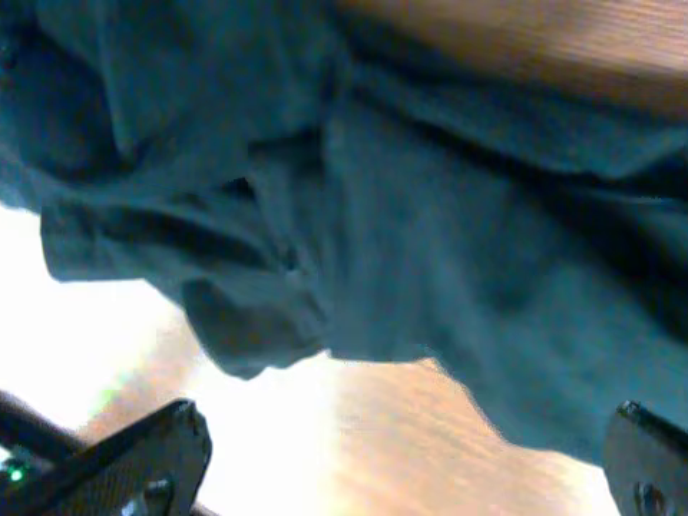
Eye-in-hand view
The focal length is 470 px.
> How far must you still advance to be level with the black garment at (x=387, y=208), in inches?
2.5
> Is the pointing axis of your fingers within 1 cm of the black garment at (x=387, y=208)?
no
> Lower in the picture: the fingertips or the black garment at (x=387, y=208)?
the fingertips
